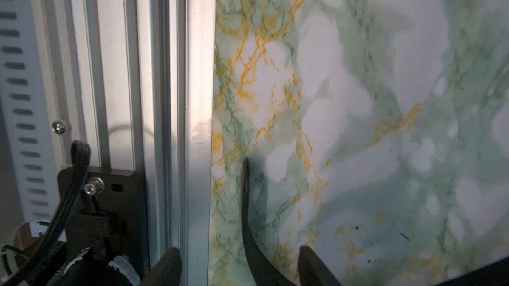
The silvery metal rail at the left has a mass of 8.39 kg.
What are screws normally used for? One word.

Fastening

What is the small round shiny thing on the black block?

It is a metal screw or bolt head.

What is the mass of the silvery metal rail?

8.39 kg

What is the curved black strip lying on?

The marble-patterned surface

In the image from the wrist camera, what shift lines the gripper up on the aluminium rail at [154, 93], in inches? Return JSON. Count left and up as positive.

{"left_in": 2, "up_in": 2}

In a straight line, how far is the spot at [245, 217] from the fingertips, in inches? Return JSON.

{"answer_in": 2}

